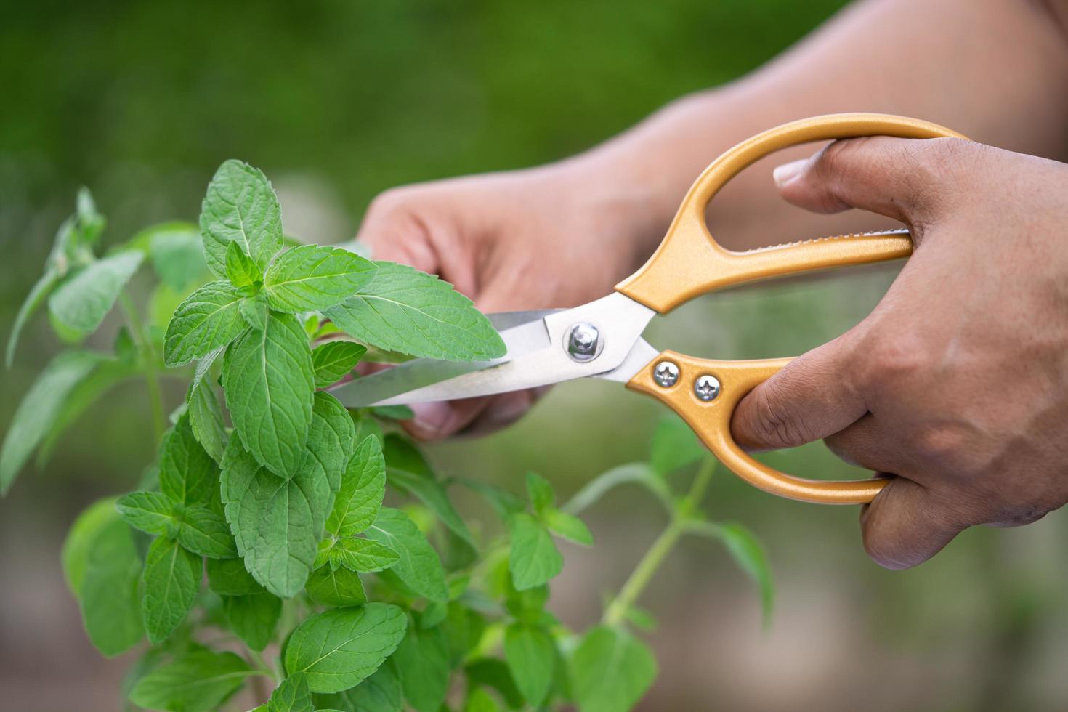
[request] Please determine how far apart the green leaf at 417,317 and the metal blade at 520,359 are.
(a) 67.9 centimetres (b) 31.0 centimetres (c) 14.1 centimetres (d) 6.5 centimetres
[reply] d
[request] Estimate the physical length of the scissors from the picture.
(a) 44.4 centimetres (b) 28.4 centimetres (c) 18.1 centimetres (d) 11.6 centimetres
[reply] c
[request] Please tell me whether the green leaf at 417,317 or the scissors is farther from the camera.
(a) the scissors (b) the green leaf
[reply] a
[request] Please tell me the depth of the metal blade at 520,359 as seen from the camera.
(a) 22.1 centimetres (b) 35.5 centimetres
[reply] b
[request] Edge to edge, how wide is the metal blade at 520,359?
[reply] 1.6 centimetres.
